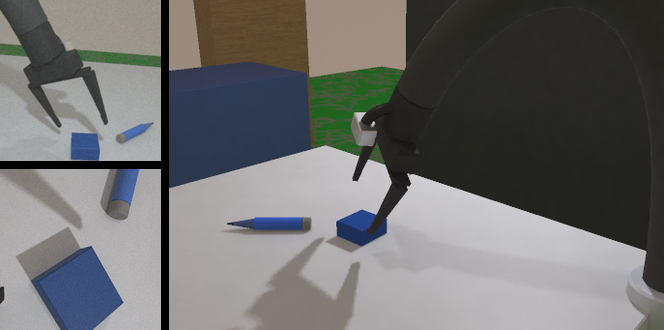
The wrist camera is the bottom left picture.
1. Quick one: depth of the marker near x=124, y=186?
0.189m, roughly.
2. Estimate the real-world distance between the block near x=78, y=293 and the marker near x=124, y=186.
I'd say 0.105m.
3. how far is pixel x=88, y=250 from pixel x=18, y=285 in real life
About 0.059m, straight-line.
